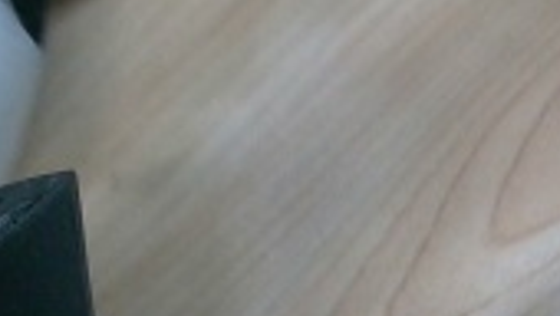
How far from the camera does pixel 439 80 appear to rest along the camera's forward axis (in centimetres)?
14.8

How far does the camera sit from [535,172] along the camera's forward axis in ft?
0.454

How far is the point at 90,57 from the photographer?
15.9 cm

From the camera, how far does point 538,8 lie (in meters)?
0.153

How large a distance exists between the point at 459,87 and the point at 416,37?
0.58 inches

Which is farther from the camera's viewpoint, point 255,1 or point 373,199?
point 255,1

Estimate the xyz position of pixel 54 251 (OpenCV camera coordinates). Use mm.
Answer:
(-24, 10, 82)

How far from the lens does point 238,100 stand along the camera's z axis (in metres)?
0.151

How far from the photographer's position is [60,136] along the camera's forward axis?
152 millimetres

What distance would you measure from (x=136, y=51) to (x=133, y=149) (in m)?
0.023

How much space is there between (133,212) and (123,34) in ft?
0.134

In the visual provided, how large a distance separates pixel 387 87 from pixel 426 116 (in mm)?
11

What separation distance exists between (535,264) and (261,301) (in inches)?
2.06

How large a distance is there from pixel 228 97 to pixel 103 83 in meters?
0.027

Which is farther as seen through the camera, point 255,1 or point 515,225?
point 255,1

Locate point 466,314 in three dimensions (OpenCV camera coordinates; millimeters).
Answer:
(35, 29, 129)

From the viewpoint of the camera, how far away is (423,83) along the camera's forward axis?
0.487 feet

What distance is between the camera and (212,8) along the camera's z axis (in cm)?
16.1

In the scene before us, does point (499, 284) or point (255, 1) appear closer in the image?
point (499, 284)

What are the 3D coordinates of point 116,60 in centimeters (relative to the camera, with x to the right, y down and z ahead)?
(-3.4, -2.1, 15.8)

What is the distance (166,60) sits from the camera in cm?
15.7
